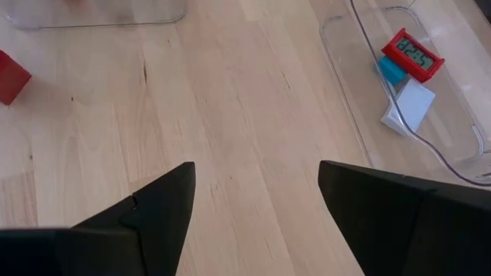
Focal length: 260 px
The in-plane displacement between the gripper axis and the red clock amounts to 19cm right and 3cm up.
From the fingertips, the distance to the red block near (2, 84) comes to 33cm.
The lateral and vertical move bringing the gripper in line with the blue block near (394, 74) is 18cm right and 1cm up.
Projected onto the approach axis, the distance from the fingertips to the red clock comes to 23cm.
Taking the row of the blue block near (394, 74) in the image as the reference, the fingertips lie below it.
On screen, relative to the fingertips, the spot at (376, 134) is higher.
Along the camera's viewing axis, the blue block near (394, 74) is 32cm out.
